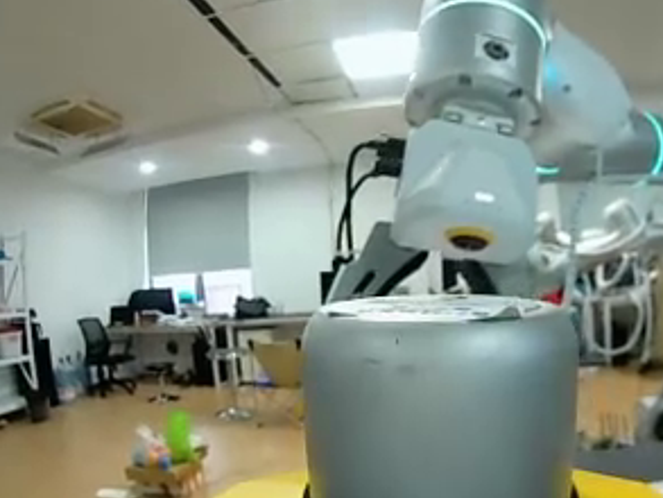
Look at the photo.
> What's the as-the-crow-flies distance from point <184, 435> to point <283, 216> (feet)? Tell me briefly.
About 11.0 feet apart.
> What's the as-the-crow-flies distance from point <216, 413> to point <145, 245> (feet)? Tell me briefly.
About 8.4 feet apart.
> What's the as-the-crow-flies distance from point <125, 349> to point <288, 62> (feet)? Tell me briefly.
About 12.6 feet apart.
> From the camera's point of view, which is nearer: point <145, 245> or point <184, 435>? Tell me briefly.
Point <184, 435>, I think.
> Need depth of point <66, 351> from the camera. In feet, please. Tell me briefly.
Approximately 15.2 feet.
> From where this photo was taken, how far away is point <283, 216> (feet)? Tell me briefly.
18.0 feet from the camera.
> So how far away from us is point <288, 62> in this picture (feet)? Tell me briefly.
10.7 feet, roughly.
